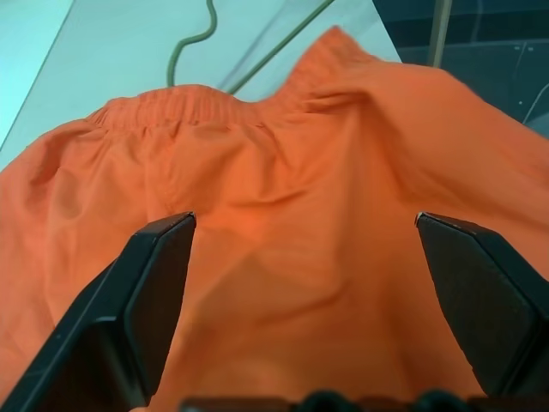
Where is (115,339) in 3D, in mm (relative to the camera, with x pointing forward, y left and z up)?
(61, 29, -24)

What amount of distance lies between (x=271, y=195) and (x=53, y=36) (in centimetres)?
44.7

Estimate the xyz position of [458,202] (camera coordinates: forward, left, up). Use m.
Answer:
(0.138, -0.075, 0.002)

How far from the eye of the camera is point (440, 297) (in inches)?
3.65

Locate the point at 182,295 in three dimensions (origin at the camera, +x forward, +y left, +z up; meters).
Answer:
(0.090, 0.024, -0.024)

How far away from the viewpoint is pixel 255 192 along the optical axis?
0.501ft

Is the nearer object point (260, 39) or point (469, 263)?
point (469, 263)

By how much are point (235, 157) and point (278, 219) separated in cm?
3.8

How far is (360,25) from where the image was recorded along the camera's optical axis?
0.273m

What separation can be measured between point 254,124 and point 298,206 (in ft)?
0.193

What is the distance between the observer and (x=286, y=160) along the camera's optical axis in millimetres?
162

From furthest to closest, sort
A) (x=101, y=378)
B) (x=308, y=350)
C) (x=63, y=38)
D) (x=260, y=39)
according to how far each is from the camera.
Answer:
1. (x=63, y=38)
2. (x=260, y=39)
3. (x=308, y=350)
4. (x=101, y=378)

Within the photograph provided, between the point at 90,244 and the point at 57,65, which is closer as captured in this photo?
the point at 90,244

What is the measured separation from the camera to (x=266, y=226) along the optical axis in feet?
0.480

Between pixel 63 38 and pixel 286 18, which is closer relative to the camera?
pixel 286 18

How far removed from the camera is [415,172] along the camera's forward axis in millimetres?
143

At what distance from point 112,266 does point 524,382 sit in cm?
8.4

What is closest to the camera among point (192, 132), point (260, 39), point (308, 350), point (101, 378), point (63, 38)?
point (101, 378)

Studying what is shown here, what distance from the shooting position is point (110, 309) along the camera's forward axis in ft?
0.199

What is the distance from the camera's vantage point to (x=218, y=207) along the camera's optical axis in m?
0.157

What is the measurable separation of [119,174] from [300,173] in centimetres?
9.1

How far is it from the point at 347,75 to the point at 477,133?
0.064 meters

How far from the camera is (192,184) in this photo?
0.155m
